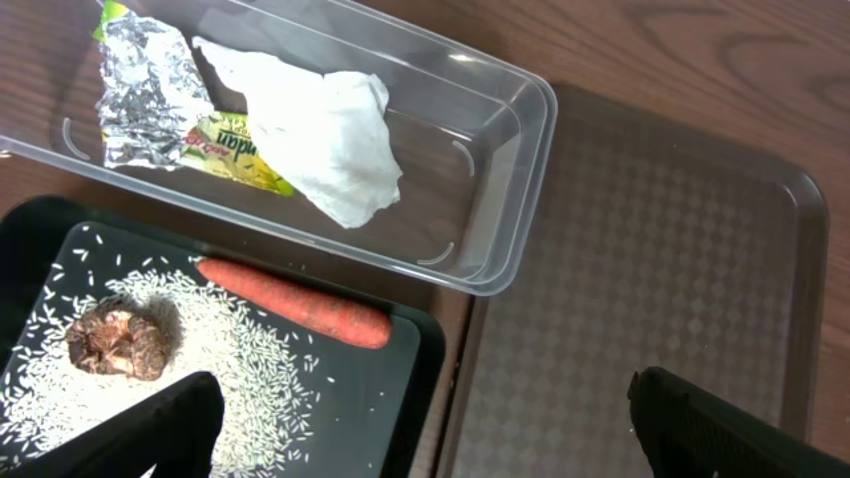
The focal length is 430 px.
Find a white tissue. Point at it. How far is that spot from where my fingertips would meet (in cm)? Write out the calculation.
Where the fingertips would meet: at (423, 392), depth ≈ 9.5 cm
White tissue: at (320, 134), depth ≈ 29.0 cm
Forward = object depth - fingertip depth = 29.0 - 9.5 = 19.5 cm
Right of the fingertips ≈ -7.2 cm
Down from the fingertips ≈ -10.4 cm
Distance = √(forward² + right² + down²) = √(19.5² + (-7.2)² + (-10.4)²) = 23.2 cm
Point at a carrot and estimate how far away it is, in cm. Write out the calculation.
Position in the image: (320, 311)
Opposite edges: (198, 268), (389, 336)
Size in pixels = √((389 - 198)² + (336 - 268)²) = 203 px
True size ≈ 13.5 cm
Distance = focal length × true size / size in pixels = 430 × 13.5 / 203 = 28.6 cm
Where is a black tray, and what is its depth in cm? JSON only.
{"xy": [367, 420], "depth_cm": 30.4}
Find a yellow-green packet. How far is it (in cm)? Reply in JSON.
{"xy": [219, 150], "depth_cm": 29.1}
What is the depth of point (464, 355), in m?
0.320
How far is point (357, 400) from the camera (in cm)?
30.4
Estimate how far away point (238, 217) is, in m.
0.252
